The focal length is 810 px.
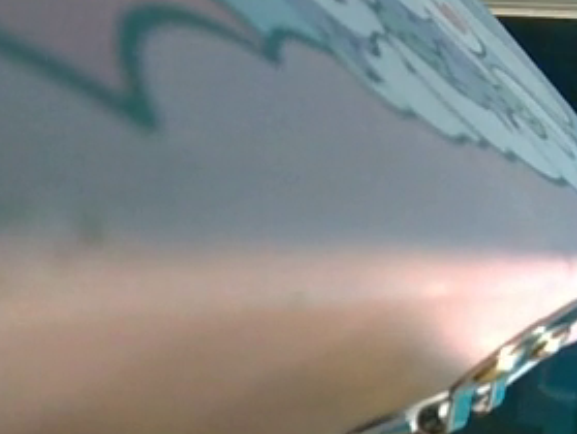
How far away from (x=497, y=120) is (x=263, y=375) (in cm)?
4.6

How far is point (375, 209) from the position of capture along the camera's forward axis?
0.063 meters

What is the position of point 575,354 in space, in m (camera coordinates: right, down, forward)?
(0.239, 0.114, 0.643)

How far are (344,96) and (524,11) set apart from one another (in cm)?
71.4

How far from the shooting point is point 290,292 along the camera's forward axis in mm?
56

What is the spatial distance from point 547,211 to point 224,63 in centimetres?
4.3

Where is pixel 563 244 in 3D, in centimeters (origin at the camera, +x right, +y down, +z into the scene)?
(3.0, 0.3, 8.5)

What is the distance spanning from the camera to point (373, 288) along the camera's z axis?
0.062 metres

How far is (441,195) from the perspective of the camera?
0.233 ft

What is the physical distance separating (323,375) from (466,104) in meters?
0.037

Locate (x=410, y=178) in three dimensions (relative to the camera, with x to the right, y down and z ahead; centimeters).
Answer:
(1.1, -0.3, 6.9)

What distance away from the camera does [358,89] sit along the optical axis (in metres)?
0.071

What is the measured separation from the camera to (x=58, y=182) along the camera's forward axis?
0.149 feet

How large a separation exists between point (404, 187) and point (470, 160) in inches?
0.58

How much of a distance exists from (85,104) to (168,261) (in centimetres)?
1.0

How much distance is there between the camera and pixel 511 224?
0.256ft

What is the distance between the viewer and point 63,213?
0.147 ft

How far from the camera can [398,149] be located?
7.0 cm
